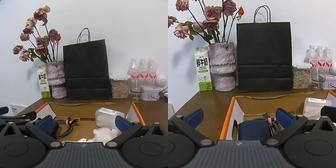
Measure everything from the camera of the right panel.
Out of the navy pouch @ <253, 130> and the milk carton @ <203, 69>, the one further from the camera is the milk carton.
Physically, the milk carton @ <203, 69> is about 23.4cm in length.
